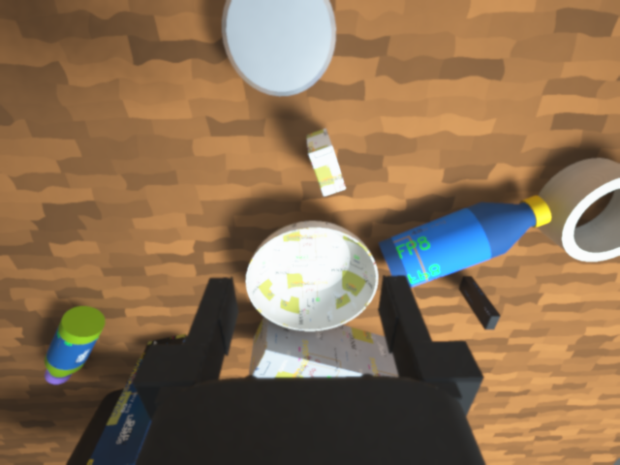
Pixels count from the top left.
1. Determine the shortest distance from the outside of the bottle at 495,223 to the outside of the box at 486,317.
0.051 m
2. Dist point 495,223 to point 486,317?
0.113 m
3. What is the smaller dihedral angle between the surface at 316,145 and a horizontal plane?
90°
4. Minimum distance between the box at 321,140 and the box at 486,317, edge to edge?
0.219 m
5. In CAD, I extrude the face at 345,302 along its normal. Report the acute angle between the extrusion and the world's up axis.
64°
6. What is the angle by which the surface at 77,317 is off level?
90°
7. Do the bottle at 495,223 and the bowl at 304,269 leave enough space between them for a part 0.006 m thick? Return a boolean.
true
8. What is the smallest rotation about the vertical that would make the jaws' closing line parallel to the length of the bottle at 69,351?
55°
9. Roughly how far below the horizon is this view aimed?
59°
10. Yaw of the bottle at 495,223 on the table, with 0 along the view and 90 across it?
69°
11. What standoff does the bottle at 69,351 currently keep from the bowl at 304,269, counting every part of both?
0.203 m
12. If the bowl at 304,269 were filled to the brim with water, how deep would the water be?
0.043 m
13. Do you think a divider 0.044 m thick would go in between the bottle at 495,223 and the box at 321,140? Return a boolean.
true
